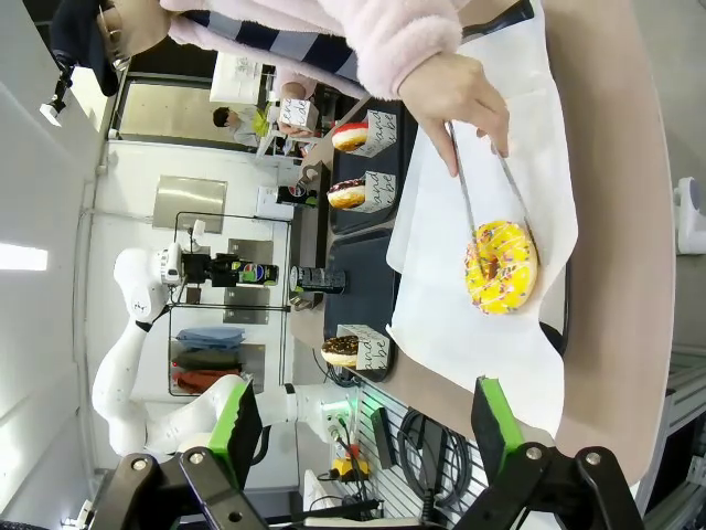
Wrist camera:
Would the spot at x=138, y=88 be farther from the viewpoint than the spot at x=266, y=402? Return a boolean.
True

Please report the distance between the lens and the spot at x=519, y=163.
35.1cm.

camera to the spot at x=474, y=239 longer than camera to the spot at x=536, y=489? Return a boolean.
True

